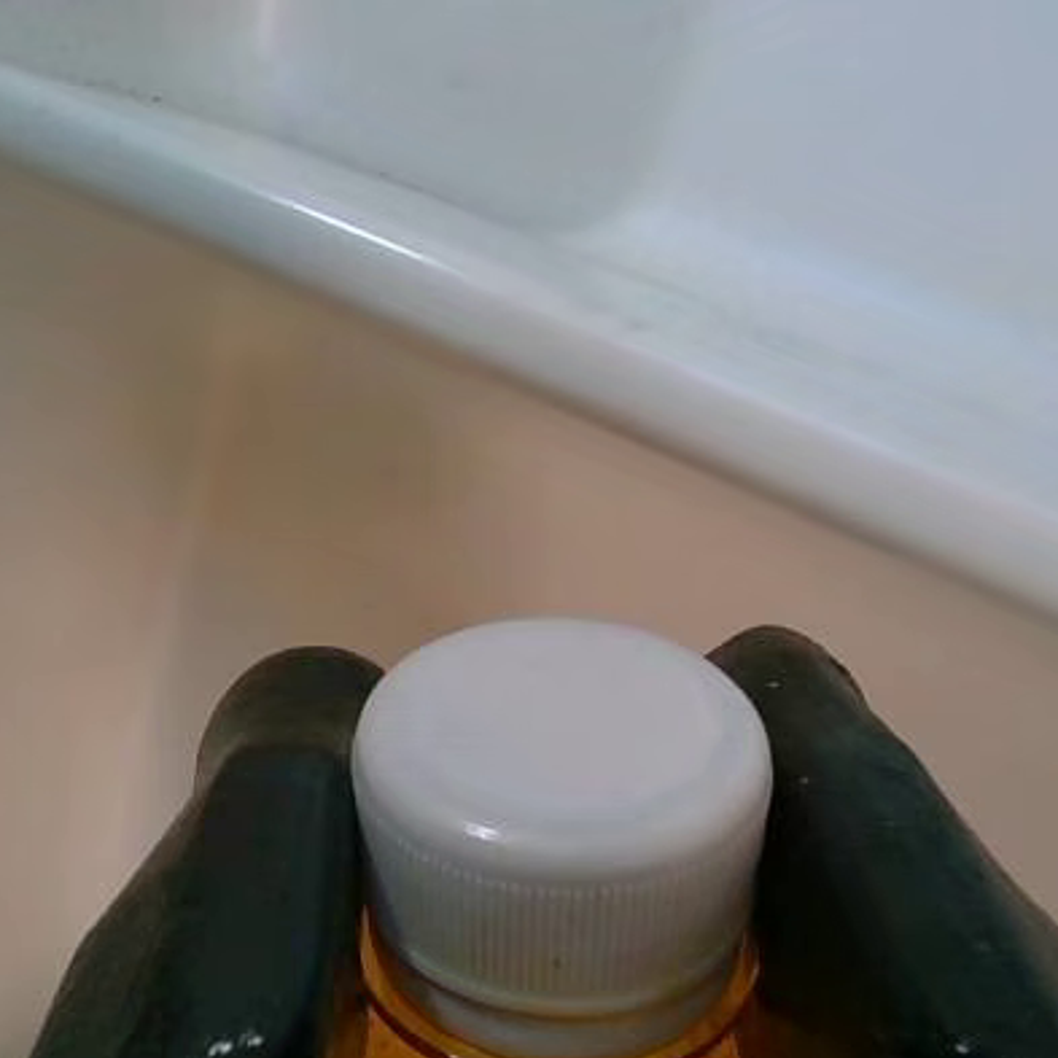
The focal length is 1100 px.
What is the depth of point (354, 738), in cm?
7.2
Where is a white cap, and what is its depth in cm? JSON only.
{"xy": [561, 773], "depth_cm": 6.7}
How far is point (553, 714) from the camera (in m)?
0.072
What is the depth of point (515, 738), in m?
0.069
